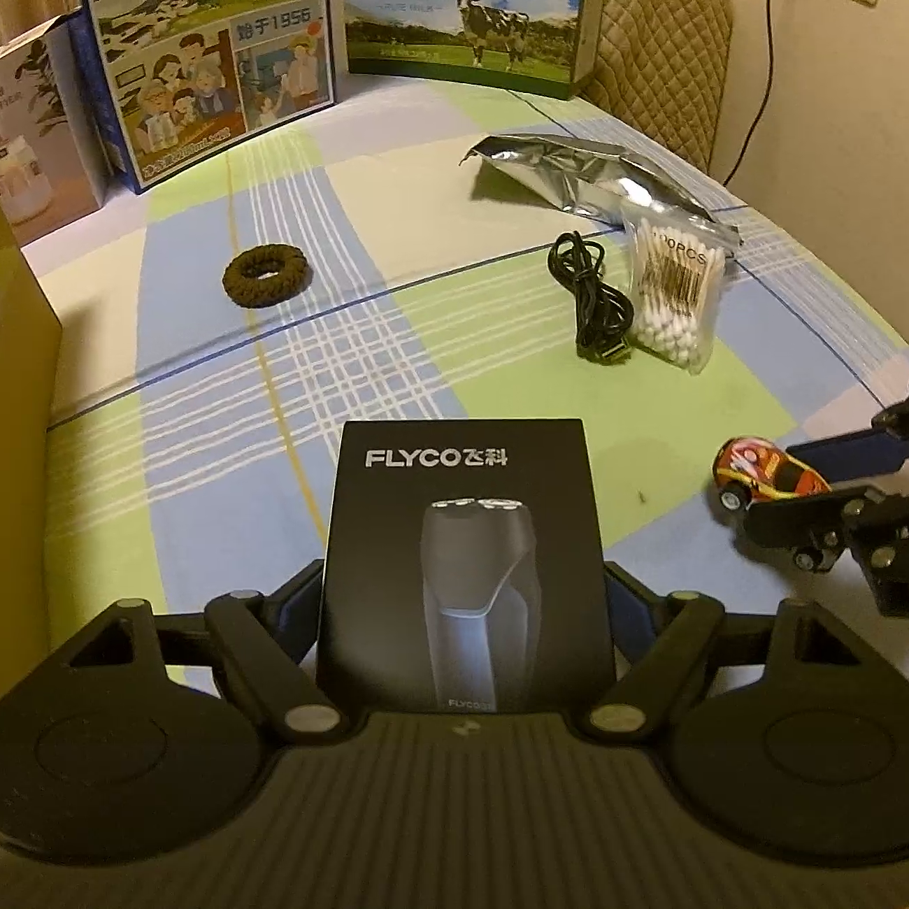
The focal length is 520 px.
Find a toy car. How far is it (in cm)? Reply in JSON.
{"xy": [753, 468], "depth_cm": 17.0}
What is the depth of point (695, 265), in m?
0.246
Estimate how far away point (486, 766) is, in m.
0.052
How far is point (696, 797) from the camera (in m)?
0.044
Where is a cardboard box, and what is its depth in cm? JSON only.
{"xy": [58, 175], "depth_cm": 29.2}
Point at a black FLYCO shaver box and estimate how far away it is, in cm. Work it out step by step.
Pixel: (466, 560)
Opposite edges: (325, 566), (602, 565)
Size in pixels = √((602 - 325)² + (566 - 565)²) = 277 px
Real size ≈ 7.5 cm
Depth = focal length · real size / size in pixels = 520 · 7.5 / 277 = 14.1 cm
